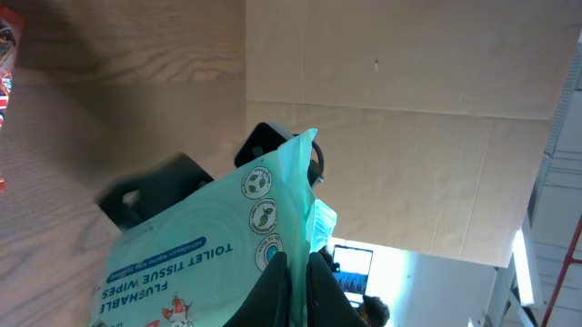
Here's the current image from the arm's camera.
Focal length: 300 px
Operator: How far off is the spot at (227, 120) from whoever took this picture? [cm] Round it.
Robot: about 79 cm
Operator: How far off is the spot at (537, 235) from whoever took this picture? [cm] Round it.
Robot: about 224 cm
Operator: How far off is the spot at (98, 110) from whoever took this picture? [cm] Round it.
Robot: about 40 cm
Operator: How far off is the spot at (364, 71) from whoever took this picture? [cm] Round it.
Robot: about 79 cm
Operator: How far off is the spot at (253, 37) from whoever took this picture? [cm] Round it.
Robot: about 83 cm
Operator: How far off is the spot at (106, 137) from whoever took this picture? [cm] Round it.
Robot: about 42 cm
